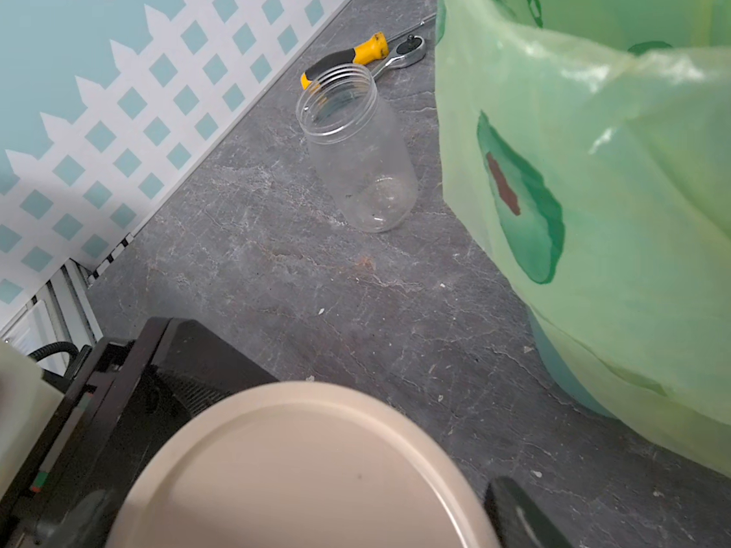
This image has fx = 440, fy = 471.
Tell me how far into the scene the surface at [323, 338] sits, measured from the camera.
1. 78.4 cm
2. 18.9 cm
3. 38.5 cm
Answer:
3
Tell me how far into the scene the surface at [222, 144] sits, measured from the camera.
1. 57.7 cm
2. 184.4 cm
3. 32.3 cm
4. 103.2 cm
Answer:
1
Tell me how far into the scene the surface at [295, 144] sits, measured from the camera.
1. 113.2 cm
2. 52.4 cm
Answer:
2
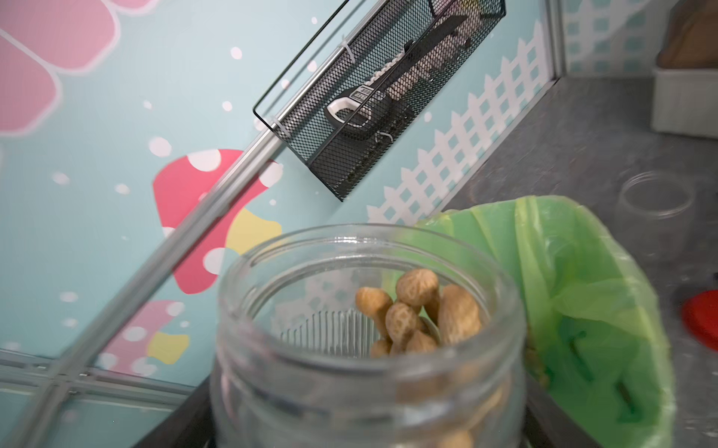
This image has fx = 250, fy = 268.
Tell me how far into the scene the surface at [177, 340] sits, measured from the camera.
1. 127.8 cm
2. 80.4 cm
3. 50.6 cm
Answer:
3
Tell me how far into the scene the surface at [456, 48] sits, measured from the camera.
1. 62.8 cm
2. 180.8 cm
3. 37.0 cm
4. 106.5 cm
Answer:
3
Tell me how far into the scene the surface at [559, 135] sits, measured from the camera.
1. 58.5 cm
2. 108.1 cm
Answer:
1
